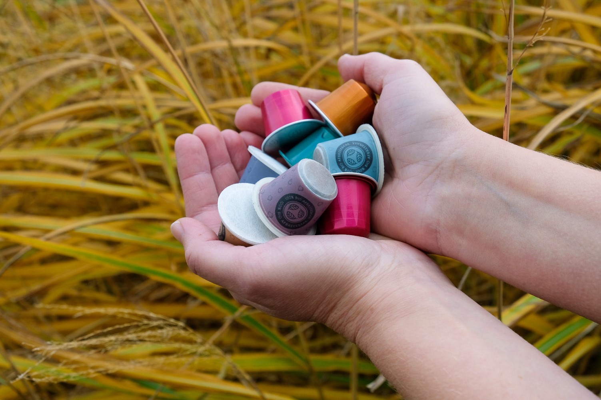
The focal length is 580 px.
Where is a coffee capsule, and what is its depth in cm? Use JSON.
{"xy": [294, 198], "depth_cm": 25.0}
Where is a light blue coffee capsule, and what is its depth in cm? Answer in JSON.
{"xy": [354, 156], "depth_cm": 27.4}
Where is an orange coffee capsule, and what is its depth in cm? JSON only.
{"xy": [346, 107], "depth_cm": 29.9}
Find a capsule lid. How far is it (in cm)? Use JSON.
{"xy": [264, 216], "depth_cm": 26.1}
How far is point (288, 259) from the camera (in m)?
0.233
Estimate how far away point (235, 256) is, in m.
0.235
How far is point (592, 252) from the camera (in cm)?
23.2
